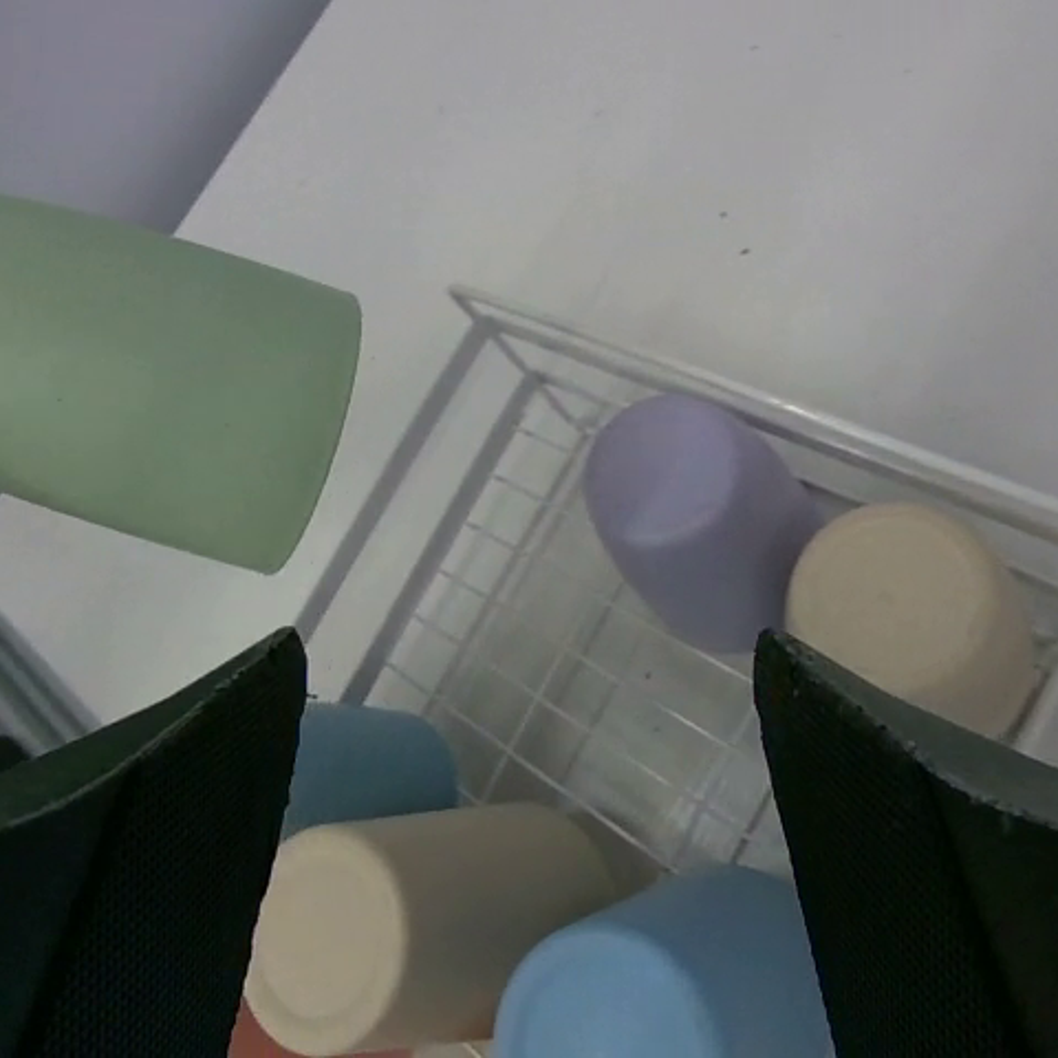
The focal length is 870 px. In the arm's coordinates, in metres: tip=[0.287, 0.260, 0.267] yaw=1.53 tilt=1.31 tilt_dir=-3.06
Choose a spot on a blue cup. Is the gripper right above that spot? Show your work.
Blue cup: pixel (697, 968)
Where the gripper would land: (789, 804)
Gap right in the picture ~ 0.002 m
Gap up in the picture ~ -0.054 m
Picture right, in the arm's axes = (cos(yaw), sin(yaw)) = (cos(1.53), sin(1.53)) = (0.041, 0.999)
Picture up, in the arm's axes = (-sin(yaw), cos(yaw)) = (-0.999, 0.041)
Move = gap right * picture right + gap up * picture up = 0.002 * (0.041, 0.999) + (-0.054) * (-0.999, 0.041) = (0.054, 0.000) m
New position = tip + move = (0.287, 0.260) + (0.054, 0.000) = (0.341, 0.260) m
Length of the move = sqrt(0.054**2 + 0.000**2) = 0.054 m
Lined up (within 0.02 m)? 0.054 >= 0.02, so no
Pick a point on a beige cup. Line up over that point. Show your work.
Beige cup: pixel (902, 596)
Where the gripper would land: (789, 804)
Gap right in the picture ~ 0.061 m
Gap up in the picture ~ 0.034 m
Picture right, in the arm's axes = (cos(yaw), sin(yaw)) = (cos(1.53), sin(1.53)) = (0.041, 0.999)
Picture up, in the arm's axes = (-sin(yaw), cos(yaw)) = (-0.999, 0.041)
Move = gap right * picture right + gap up * picture up = 0.061 * (0.041, 0.999) + 0.034 * (-0.999, 0.041) = (-0.031, 0.062) m
New position = tip + move = (0.287, 0.260) + (-0.031, 0.062) = (0.256, 0.322) m
Length of the move = sqrt((-0.031)**2 + 0.062**2) = 0.069 m
Already lined up (within 0.02 m)? 0.069 >= 0.02, so no
